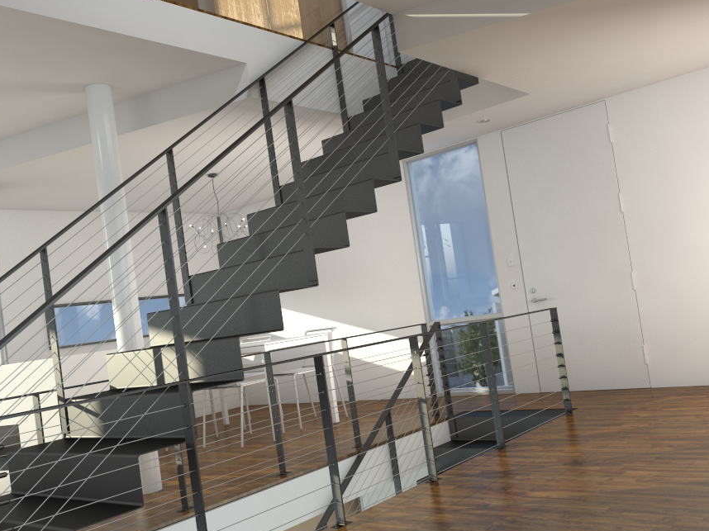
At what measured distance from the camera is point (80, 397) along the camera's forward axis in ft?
10.2

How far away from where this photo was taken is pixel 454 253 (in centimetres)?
652

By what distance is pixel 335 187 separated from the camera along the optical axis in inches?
160

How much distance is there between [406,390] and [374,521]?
153 inches

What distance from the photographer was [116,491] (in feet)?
8.08

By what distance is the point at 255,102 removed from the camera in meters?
4.45

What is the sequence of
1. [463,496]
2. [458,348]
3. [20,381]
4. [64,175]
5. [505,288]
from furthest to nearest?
1. [458,348]
2. [505,288]
3. [64,175]
4. [20,381]
5. [463,496]

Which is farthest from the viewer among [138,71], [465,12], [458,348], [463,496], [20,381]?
[458,348]

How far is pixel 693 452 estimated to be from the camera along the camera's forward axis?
336 cm

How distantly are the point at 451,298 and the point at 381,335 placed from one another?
2.76 ft

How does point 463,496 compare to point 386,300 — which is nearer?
point 463,496

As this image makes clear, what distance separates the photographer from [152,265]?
7.60 m

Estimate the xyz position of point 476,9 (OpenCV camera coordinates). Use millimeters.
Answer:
(620, -1302, 3744)

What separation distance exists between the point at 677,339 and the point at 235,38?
3.69 m

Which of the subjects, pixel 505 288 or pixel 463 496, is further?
pixel 505 288

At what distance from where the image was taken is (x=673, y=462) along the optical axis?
3.24 m

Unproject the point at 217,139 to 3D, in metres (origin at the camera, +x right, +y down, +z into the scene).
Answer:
(-0.96, -0.88, 5.18)

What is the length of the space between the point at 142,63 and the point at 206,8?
1.67 feet

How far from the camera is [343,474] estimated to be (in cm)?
444

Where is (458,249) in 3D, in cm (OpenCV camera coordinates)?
(92, -14, 650)

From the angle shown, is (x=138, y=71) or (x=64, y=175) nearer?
(x=138, y=71)

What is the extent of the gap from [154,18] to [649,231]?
12.2ft

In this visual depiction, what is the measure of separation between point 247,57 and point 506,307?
306 centimetres
